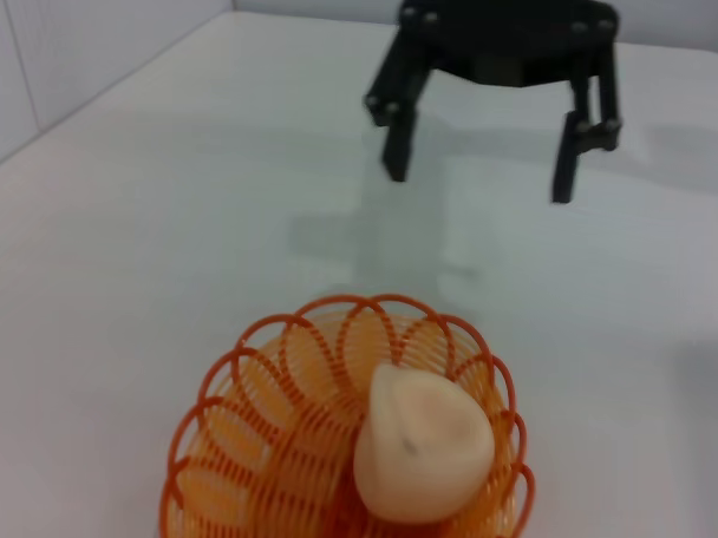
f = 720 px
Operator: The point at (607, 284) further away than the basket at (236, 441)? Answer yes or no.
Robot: yes
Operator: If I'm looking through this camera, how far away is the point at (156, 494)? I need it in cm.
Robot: 34 cm
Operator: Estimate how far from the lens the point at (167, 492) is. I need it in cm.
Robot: 31 cm
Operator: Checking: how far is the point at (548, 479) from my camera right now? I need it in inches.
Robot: 14 in
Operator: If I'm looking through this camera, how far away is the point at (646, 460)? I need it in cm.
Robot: 36 cm
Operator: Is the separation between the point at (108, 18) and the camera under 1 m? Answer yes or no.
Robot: yes
